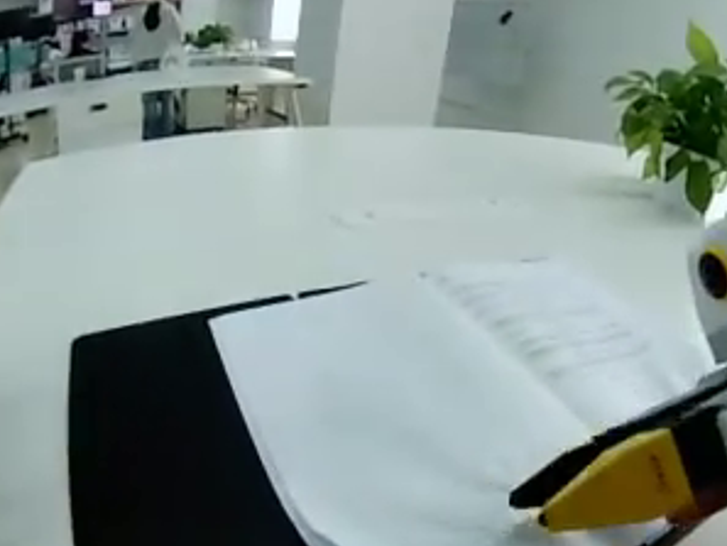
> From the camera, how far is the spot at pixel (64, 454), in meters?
~0.251 meters
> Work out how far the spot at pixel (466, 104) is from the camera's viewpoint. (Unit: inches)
~141.1 inches
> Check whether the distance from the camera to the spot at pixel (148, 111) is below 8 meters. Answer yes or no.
yes
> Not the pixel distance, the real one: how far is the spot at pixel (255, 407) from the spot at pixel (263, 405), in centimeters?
~0.5 centimeters
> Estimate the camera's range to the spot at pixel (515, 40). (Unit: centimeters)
~307.6 centimeters
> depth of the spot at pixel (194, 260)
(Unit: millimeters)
~481 millimeters
